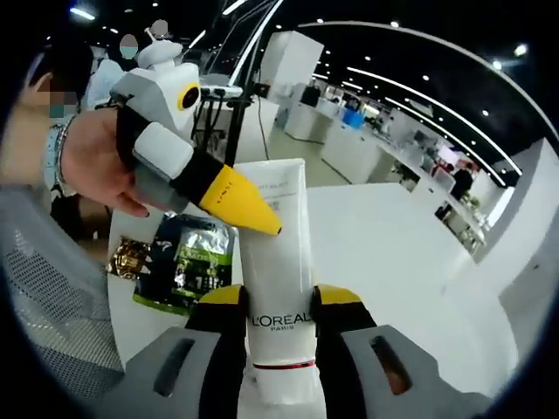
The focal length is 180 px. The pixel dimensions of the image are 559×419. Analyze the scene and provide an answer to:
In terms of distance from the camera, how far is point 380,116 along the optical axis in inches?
173.97

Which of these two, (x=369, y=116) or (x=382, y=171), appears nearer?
(x=382, y=171)

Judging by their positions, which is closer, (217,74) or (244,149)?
(217,74)

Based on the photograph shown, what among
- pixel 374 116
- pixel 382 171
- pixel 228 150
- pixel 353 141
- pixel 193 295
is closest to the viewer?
pixel 193 295

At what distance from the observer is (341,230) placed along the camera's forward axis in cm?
36.7

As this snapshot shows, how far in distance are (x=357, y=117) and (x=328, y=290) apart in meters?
2.942

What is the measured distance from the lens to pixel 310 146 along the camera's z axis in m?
3.337

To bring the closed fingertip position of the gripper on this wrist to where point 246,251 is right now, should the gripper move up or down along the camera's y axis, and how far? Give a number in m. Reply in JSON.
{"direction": "up", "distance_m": 0.027}

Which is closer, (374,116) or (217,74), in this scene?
(217,74)

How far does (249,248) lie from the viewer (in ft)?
0.368

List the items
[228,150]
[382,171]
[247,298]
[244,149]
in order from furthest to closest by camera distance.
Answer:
[382,171] → [244,149] → [228,150] → [247,298]

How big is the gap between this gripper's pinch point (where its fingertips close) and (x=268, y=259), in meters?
0.036

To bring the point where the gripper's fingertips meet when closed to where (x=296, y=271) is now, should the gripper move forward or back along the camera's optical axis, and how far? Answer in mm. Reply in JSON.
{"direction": "back", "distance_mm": 21}

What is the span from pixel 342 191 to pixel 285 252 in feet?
1.479

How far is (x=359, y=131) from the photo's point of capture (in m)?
2.422

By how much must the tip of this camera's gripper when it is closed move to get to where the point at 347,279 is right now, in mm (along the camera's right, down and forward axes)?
(95, 63, 140)

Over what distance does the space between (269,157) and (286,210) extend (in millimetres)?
2270

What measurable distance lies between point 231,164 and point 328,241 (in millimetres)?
400

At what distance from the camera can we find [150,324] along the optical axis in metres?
0.130

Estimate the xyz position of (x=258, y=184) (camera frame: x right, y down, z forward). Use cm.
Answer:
(-1.6, -1.6, 13.0)

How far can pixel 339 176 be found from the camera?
2616 millimetres

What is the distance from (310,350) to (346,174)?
275.5cm

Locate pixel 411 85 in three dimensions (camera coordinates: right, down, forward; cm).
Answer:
(329.9, -305.5, 302.7)

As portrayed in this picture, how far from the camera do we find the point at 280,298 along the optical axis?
0.099m

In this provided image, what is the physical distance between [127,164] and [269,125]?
6.166 ft

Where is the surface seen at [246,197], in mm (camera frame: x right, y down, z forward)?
(-19, -5, 100)

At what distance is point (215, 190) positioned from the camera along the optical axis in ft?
0.305
